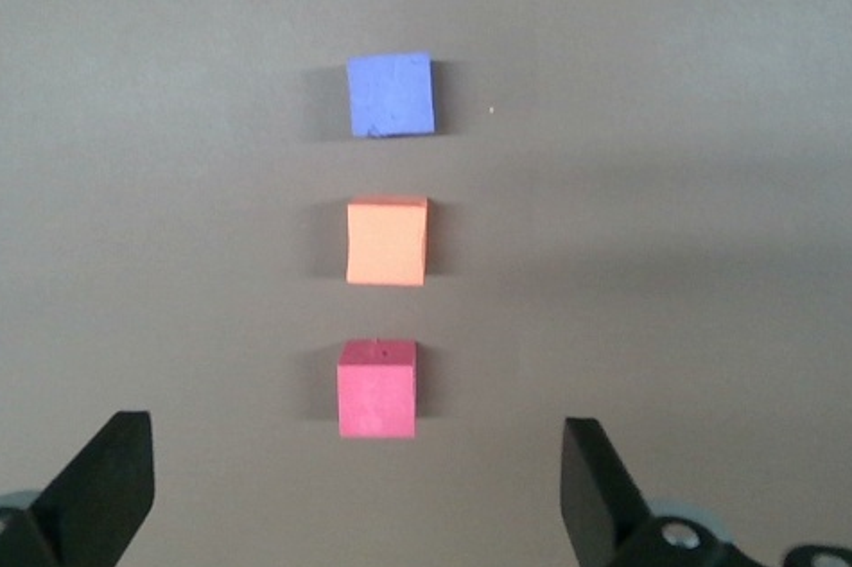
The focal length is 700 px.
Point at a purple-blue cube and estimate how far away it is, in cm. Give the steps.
Pixel: (390, 87)
Edges: (349, 98), (432, 92)
Size in the image = √((432 − 349)² + (98 − 92)²) = 83 px
Actual size ≈ 6.1 cm
Depth = focal length × actual size ÷ size in the image = 700 × 6.1 ÷ 83 = 51.4 cm
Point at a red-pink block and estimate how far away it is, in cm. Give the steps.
Pixel: (373, 366)
Edges: (376, 340), (376, 436)
Size in the image = 436 − 340 = 96 px
Actual size ≈ 7.8 cm
Depth = focal length × actual size ÷ size in the image = 700 × 7.8 ÷ 96 = 56.9 cm
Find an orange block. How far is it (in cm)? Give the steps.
Pixel: (386, 223)
Edges: (349, 239), (426, 241)
Size in the image = √((426 − 349)² + (241 − 239)²) = 77 px
Actual size ≈ 5.8 cm
Depth = focal length × actual size ÷ size in the image = 700 × 5.8 ÷ 77 = 52.7 cm
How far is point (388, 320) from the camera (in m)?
0.60
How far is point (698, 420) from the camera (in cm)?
59.6
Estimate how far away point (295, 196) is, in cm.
58.8
